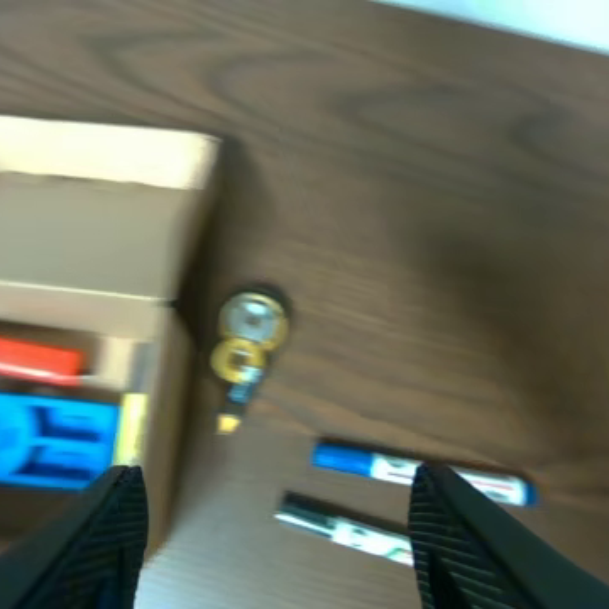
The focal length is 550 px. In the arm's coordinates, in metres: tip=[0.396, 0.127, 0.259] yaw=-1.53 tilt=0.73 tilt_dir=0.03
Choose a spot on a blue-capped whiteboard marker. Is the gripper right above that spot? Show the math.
Blue-capped whiteboard marker: pixel (378, 466)
Spot straight below the gripper: (271, 479)
Offset right in the picture ≈ 0.066 m
Offset up in the picture ≈ 0.008 m
Picture right, in the arm's axes = (cos(yaw), sin(yaw)) = (cos(-1.53), sin(-1.53)) = (0.041, -0.999)
Picture up, in the arm's axes = (-sin(yaw), cos(yaw)) = (0.999, 0.041)
Move = offset right × picture right + offset up × picture up = 0.066 × (0.041, -0.999) + 0.008 × (0.999, 0.041) = (0.011, -0.066) m
Goal = tip + move = (0.396, 0.127) + (0.011, -0.066) = (0.407, 0.061) m
Distance to move = √(0.011² + (-0.066)²) = 0.067 m
Lined up (within 0.02 m)? 0.067 ≥ 0.02, so no
